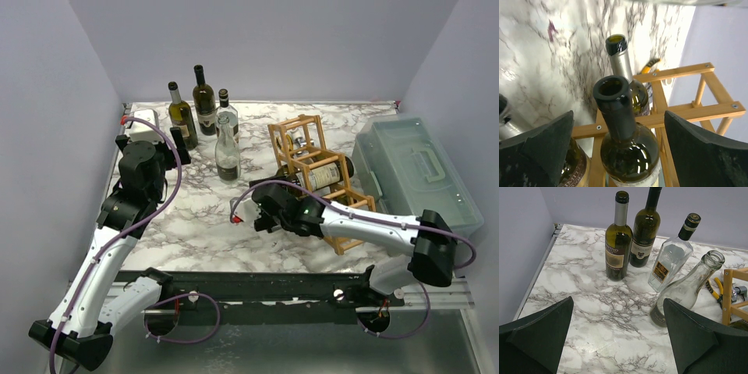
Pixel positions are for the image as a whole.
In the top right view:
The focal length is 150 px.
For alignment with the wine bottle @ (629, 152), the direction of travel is right.
